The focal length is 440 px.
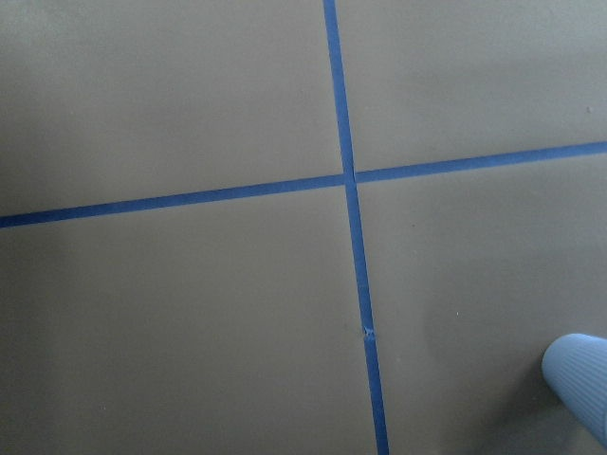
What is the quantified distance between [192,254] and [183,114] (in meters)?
0.12

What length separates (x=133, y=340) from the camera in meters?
0.38

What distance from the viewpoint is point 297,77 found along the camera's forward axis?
0.37 meters

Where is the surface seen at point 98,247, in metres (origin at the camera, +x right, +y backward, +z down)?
(-0.177, -0.379, 0.015)

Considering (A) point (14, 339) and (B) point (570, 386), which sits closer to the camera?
(B) point (570, 386)

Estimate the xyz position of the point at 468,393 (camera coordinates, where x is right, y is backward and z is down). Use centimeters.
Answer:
(14.0, -37.6, 14.0)

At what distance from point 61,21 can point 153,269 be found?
0.739 ft

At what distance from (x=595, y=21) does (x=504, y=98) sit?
98 mm

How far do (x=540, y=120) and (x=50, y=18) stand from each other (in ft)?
1.38

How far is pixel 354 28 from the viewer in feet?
1.21

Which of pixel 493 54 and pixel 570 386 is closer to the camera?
pixel 570 386

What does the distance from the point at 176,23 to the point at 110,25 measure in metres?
0.06

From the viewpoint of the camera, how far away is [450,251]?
14.66 inches

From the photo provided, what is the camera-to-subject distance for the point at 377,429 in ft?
1.24

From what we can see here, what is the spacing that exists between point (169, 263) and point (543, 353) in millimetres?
328

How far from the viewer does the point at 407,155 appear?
1.215ft

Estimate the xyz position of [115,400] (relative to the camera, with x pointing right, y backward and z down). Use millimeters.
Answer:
(-164, -382, 148)

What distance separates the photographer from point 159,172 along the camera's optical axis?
0.38 meters

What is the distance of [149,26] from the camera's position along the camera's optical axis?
372 millimetres

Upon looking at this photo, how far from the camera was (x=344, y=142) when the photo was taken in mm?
371
